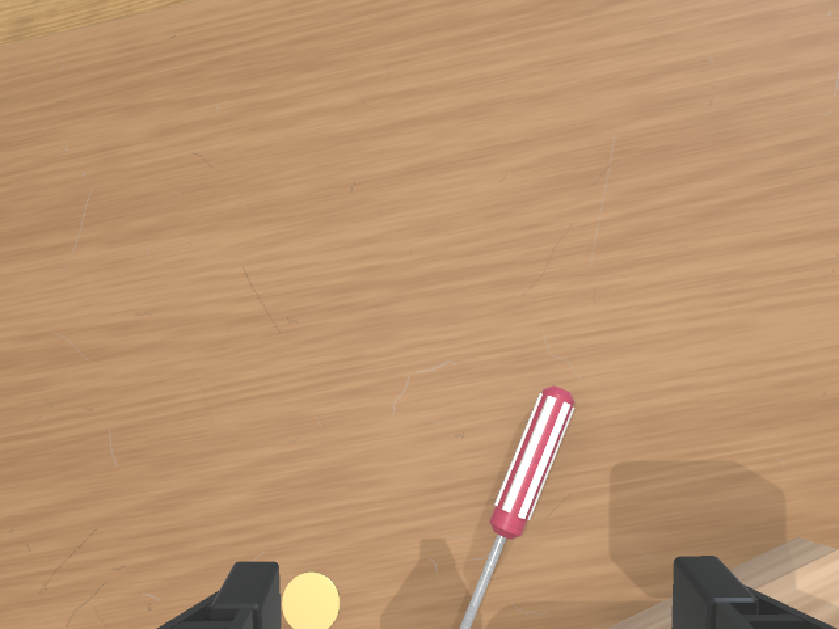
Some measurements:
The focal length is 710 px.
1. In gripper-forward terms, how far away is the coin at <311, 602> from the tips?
approx. 165mm
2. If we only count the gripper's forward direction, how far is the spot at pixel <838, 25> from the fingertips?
approx. 212mm
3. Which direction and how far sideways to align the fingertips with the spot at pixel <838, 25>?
right by 180mm
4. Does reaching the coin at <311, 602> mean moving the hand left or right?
left
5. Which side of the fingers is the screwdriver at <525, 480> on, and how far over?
right by 33mm
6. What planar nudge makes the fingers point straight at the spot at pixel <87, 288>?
left by 170mm / up by 41mm
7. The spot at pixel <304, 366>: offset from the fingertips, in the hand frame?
left by 62mm / up by 8mm / forward by 198mm
